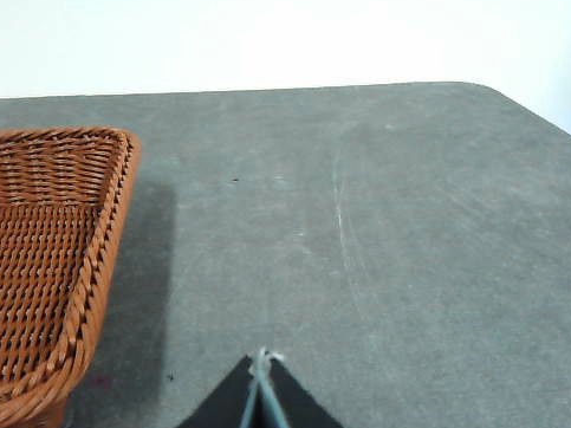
Current distance from fingertips to the basket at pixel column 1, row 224? No need to be exact.
Around 32cm.

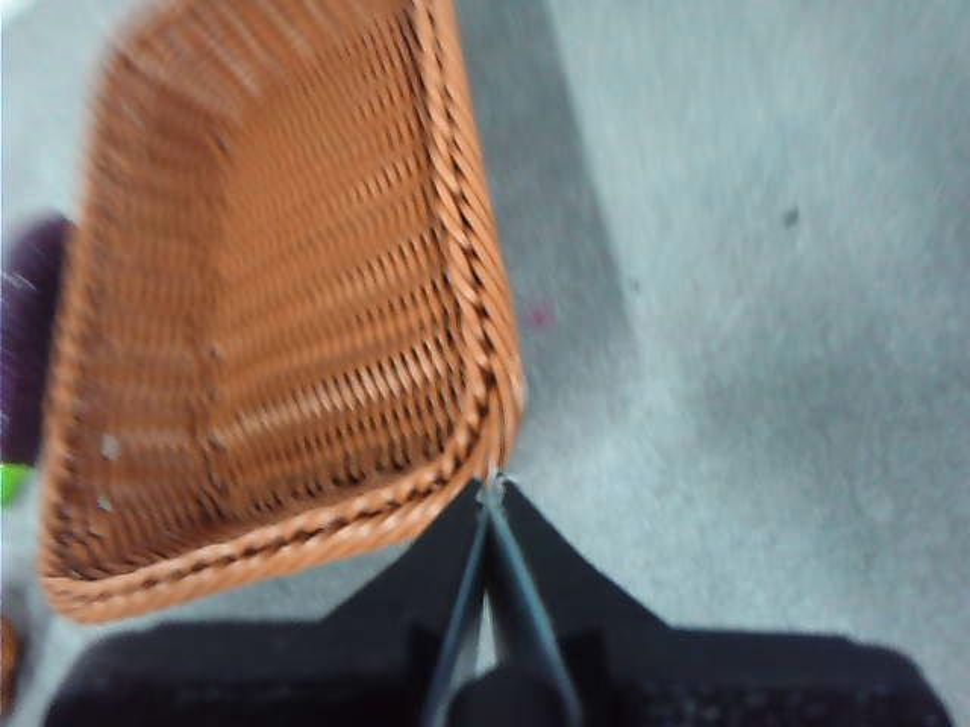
Current distance from fingertips to the dark purple vegetable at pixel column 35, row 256? No need to be exact.
Around 33cm.

